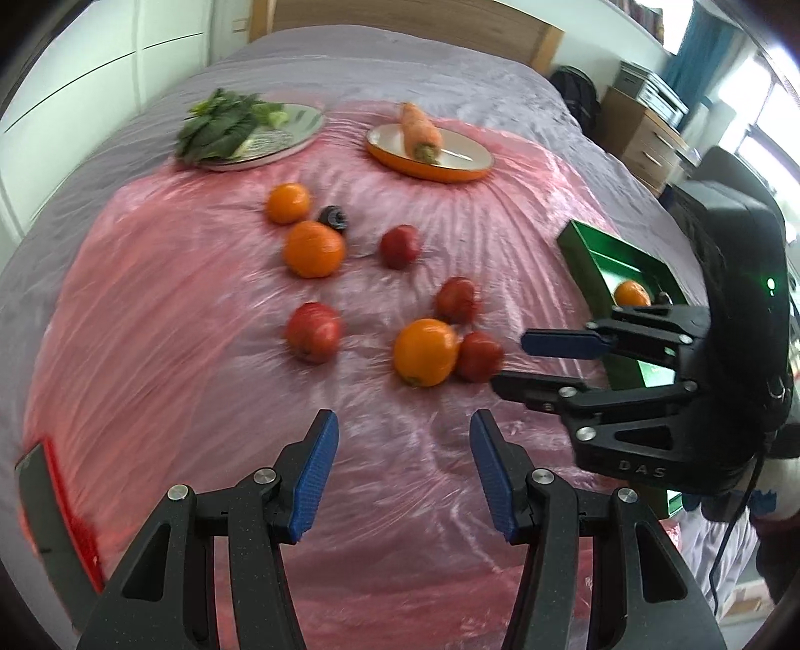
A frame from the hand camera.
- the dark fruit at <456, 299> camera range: 20 cm
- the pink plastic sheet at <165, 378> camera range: 14 cm
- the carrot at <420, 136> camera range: 30 cm
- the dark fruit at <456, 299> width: 3 cm
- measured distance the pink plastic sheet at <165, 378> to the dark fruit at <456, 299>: 20 cm
